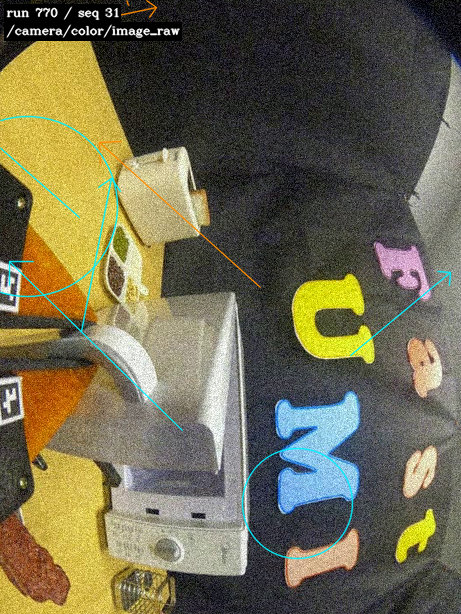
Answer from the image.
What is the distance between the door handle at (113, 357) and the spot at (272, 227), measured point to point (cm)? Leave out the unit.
94.4

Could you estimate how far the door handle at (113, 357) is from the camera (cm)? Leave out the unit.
12.0

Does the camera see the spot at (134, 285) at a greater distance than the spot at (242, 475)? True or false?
True.

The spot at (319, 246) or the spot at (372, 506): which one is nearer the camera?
spot at (372, 506)

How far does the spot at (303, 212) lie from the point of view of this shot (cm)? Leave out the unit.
100.7

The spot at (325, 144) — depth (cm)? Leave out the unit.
92.2

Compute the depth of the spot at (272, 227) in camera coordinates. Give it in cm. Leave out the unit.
98.1

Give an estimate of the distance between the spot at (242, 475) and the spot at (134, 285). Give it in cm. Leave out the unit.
44.4

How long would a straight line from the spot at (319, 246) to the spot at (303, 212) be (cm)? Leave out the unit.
15.4

